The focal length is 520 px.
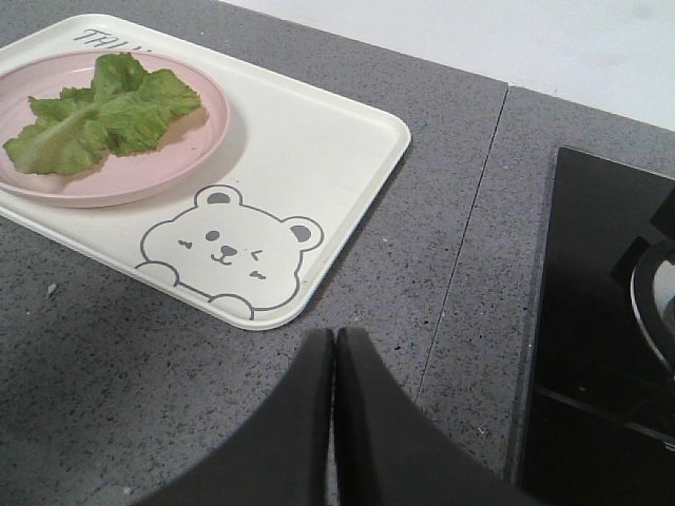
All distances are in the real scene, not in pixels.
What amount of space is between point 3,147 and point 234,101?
0.630 feet

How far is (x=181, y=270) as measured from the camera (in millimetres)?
343

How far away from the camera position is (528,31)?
0.54 meters

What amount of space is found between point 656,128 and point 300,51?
38.3cm

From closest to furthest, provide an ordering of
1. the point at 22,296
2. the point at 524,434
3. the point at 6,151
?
the point at 524,434 < the point at 22,296 < the point at 6,151

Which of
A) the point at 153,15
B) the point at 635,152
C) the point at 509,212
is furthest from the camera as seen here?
the point at 153,15

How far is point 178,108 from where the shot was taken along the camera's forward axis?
0.42 meters

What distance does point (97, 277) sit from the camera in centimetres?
33.3

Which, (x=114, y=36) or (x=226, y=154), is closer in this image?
(x=226, y=154)

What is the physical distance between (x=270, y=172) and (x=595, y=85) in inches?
14.21

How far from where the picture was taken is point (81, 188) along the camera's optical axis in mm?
378

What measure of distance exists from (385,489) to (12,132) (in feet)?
1.47

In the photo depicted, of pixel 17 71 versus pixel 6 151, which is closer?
pixel 6 151

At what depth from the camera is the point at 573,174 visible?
0.47 m

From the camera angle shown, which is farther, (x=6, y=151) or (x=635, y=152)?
(x=635, y=152)

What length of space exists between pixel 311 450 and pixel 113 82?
0.44 meters

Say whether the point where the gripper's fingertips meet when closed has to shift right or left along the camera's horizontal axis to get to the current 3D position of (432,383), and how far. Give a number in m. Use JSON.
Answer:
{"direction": "right", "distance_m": 0.054}

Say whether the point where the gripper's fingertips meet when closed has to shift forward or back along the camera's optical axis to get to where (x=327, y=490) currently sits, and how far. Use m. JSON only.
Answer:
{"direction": "forward", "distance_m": 0.139}

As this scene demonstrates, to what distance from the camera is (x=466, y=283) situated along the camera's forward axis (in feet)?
1.21

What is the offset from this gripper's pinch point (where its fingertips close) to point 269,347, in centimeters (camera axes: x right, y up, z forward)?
(-4.2, -3.8, 19.3)

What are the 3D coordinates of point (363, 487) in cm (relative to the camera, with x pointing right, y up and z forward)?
(0.3, -3.1, 6.5)

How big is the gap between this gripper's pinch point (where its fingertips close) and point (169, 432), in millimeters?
189

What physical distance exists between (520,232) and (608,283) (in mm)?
71

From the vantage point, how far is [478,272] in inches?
14.88

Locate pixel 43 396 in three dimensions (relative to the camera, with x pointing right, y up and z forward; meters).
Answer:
(-0.155, -0.085, 0.276)

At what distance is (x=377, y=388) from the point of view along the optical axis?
89mm

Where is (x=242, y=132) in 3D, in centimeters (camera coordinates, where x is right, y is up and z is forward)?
(-8.5, 8.8, 45.3)
